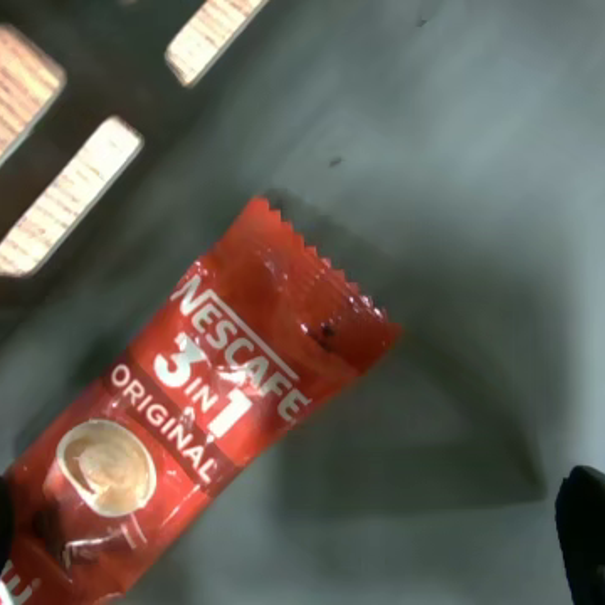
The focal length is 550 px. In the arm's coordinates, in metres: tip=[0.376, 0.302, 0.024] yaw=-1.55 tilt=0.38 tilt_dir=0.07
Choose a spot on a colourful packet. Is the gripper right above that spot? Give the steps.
Colourful packet: at (266, 333)
Spot straight below the gripper: (284, 479)
Gap right in the picture ≈ -0.003 m
Gap up in the picture ≈ 0.030 m
Picture right, in the arm's axes = (cos(yaw), sin(yaw)) = (cos(-1.55), sin(-1.55)) = (0.021, -1.000)
Picture up, in the arm's axes = (-sin(yaw), cos(yaw)) = (1.000, 0.021)
Move = gap right · picture right + gap up · picture up = -0.003 · (0.021, -1.000) + 0.030 · (1.000, 0.021) = (0.030, 0.004) m
New position = tip + move = (0.376, 0.302) + (0.030, 0.004) = (0.406, 0.306) m
Distance to move = √(0.030² + 0.004²) = 0.030 m
Lined up (within 0.02 m)? 0.030 ≥ 0.02, so no
